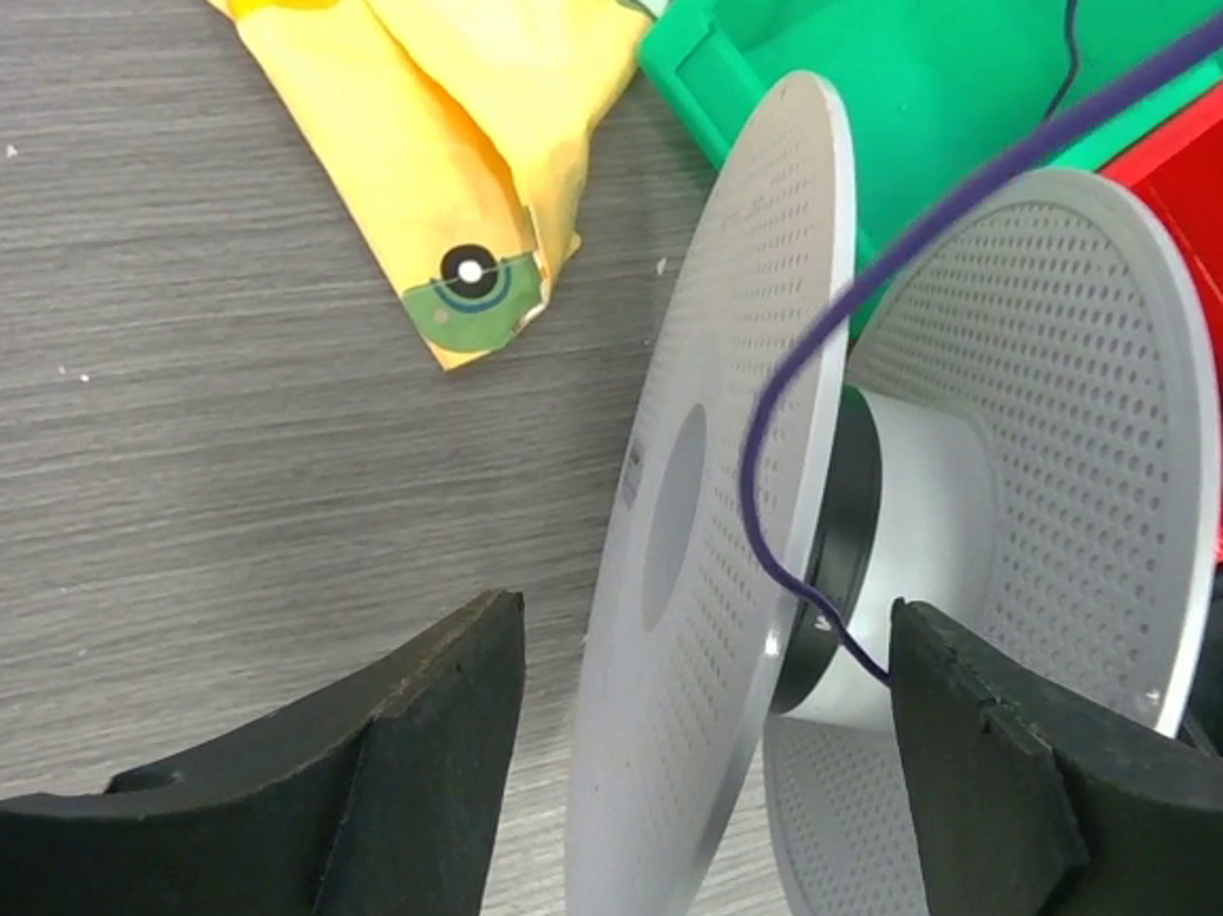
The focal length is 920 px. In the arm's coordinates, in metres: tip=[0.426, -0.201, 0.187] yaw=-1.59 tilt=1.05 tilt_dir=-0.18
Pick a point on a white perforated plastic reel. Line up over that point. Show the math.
White perforated plastic reel: pixel (690, 618)
Where the gripper would land: (704, 622)
Gap right in the picture ≈ 0.001 m
Gap up in the picture ≈ 0.002 m
Picture right, in the arm's axes = (cos(yaw), sin(yaw)) = (cos(-1.59), sin(-1.59)) = (-0.019, -1.000)
Picture up, in the arm's axes = (-sin(yaw), cos(yaw)) = (1.000, -0.019)
Move = gap right * picture right + gap up * picture up = 0.001 * (-0.019, -1.000) + 0.002 * (1.000, -0.019) = (0.002, -0.001) m
Goal = tip + move = (0.426, -0.201) + (0.002, -0.001) = (0.428, -0.202) m
Length of the move = sqrt(0.002^2 + (-0.001)^2) = 0.002 m
Lined up to begin with (within 0.02 m)? 0.002 < 0.02, so yes
